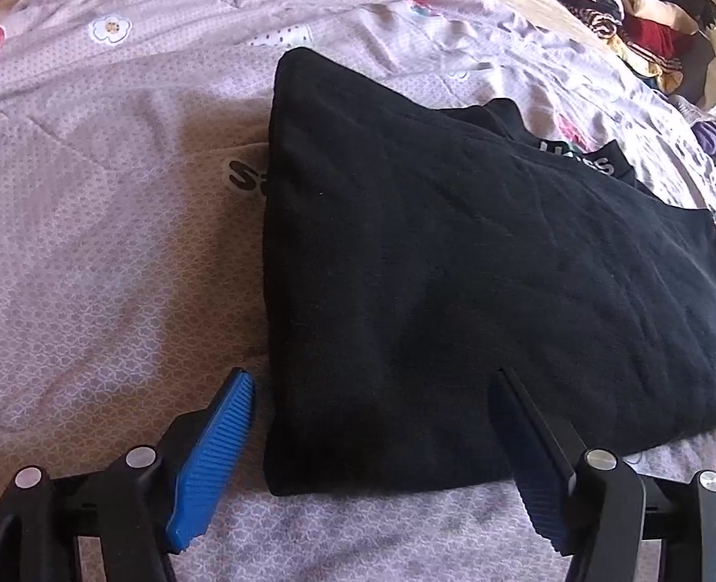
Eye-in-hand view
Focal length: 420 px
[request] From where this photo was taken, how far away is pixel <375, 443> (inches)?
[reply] Roughly 4.8 in
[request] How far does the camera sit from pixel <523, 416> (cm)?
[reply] Roughly 9.0 cm
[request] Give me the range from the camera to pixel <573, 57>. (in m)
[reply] Roughly 0.524 m
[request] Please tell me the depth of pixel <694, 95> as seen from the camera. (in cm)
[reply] Roughly 126.6 cm
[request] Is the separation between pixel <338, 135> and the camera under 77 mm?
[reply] No
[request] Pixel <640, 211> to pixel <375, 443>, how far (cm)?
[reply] Roughly 27.9 cm
